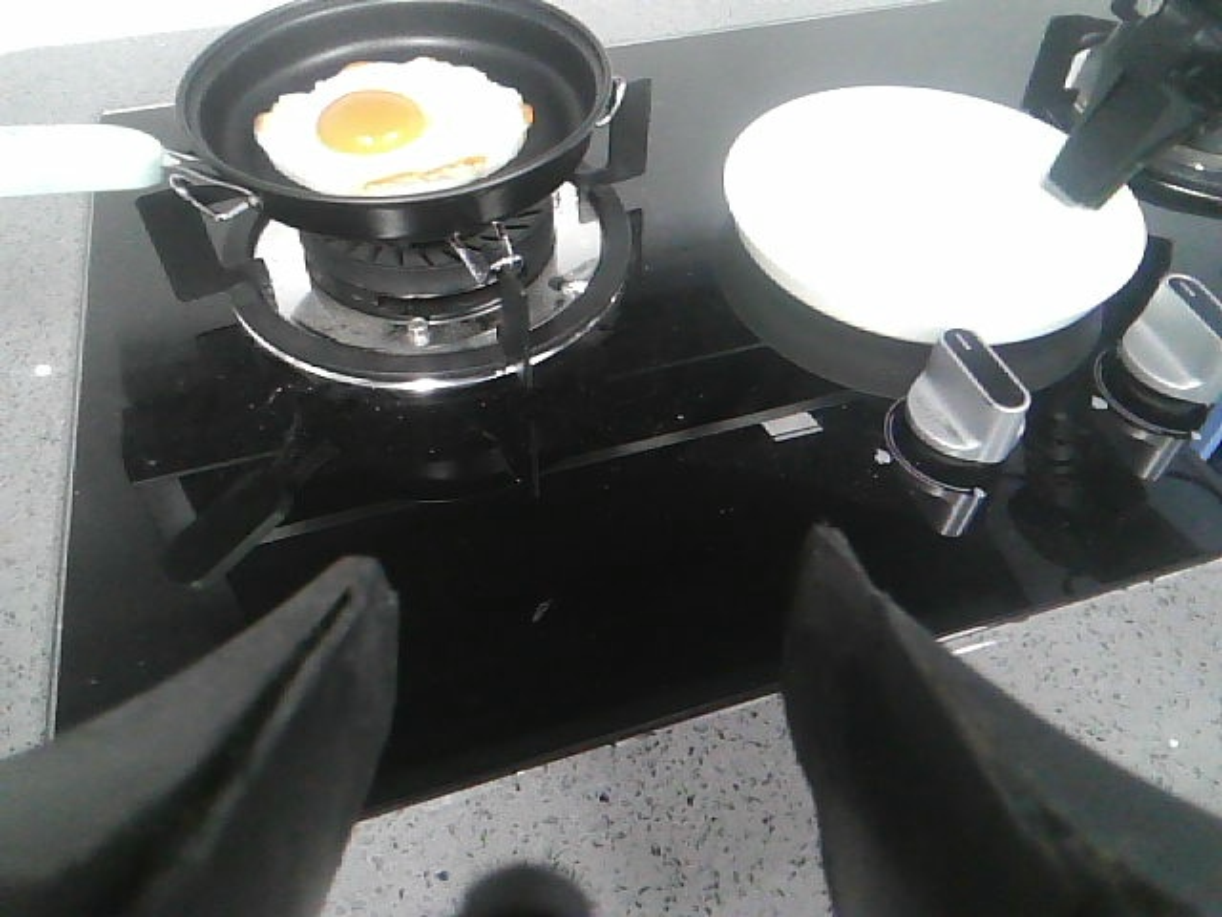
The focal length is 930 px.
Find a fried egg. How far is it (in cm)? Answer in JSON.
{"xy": [384, 128], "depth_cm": 36.0}
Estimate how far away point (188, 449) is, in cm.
34.7
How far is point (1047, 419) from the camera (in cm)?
36.2
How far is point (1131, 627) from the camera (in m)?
0.303
